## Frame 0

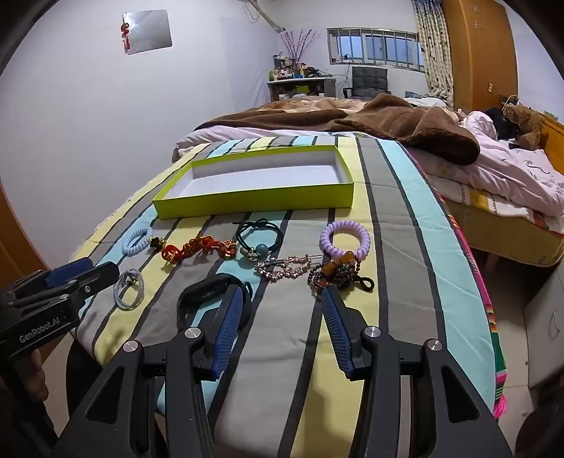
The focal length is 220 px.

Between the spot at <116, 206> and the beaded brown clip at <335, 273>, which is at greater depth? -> The spot at <116, 206>
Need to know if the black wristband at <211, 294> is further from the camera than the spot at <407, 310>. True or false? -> True
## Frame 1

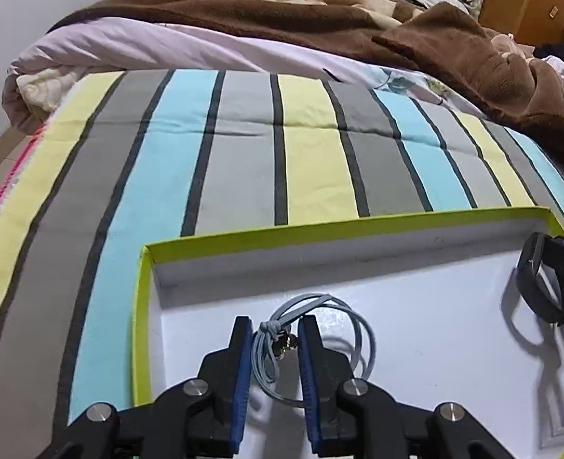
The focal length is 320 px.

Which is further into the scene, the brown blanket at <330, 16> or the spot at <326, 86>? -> The brown blanket at <330, 16>
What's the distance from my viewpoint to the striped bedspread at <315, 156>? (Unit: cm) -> About 22.0 cm
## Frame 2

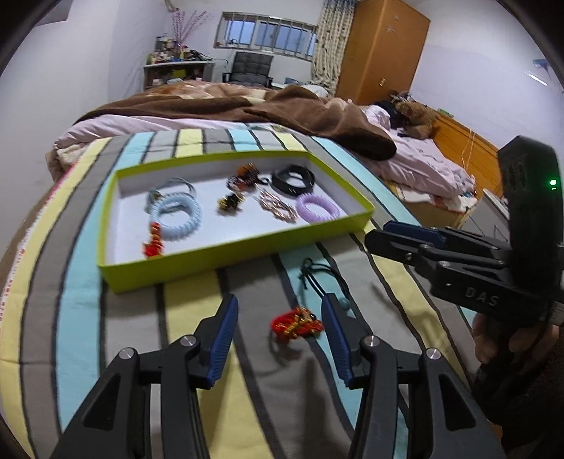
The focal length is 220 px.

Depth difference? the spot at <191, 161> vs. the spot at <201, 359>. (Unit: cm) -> About 17.1 cm
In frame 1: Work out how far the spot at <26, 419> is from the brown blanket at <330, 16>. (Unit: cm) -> About 74.3 cm
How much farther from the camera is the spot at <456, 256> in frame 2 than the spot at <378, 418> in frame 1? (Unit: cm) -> 3.8 cm
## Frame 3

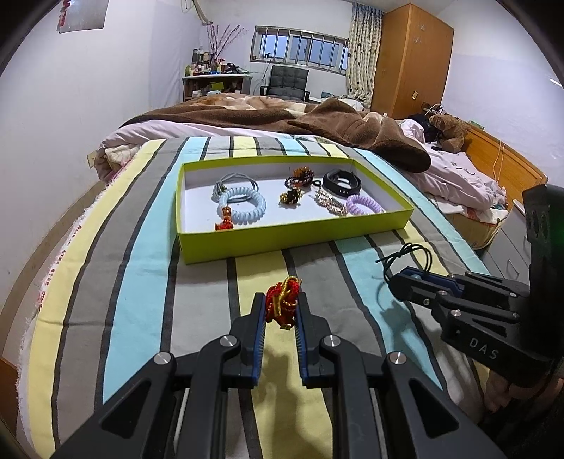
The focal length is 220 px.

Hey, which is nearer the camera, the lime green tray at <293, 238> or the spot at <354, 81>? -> The lime green tray at <293, 238>
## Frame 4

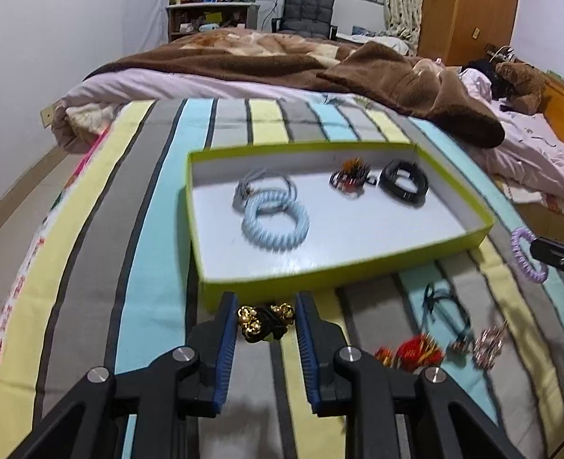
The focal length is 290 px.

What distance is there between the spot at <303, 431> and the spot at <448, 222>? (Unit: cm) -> About 25.0 cm
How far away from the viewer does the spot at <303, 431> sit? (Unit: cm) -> About 12.8 cm
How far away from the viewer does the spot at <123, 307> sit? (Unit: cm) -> About 16.4 cm
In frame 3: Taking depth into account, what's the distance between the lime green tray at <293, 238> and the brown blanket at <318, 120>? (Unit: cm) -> About 70.9 cm
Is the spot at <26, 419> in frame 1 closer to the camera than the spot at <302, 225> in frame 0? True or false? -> True
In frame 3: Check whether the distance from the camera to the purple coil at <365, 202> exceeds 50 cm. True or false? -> False
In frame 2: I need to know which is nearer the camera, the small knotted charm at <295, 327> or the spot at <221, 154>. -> The small knotted charm at <295, 327>
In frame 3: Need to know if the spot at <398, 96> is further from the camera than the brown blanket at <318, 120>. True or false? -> True
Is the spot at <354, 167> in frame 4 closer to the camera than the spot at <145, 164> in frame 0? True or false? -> True
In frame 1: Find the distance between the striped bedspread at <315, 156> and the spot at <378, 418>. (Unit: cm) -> About 18.5 cm
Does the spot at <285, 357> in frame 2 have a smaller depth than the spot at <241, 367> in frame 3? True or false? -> False
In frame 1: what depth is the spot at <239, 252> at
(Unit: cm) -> About 13.7 cm
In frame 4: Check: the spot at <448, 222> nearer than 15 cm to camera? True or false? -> False
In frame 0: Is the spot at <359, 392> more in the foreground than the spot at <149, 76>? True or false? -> True
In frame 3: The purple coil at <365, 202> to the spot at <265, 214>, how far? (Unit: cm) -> About 14.7 cm
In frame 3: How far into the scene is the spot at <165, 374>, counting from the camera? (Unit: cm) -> About 5.4 cm
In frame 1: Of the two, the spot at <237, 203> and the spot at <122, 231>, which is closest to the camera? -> The spot at <122, 231>
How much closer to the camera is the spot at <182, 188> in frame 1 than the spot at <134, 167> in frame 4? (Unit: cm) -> 9.0 cm
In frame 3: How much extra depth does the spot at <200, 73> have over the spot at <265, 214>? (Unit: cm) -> About 156.5 cm
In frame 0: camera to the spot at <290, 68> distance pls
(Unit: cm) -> About 217.2 cm
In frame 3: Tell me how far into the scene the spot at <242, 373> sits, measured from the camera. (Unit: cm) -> About 6.3 cm
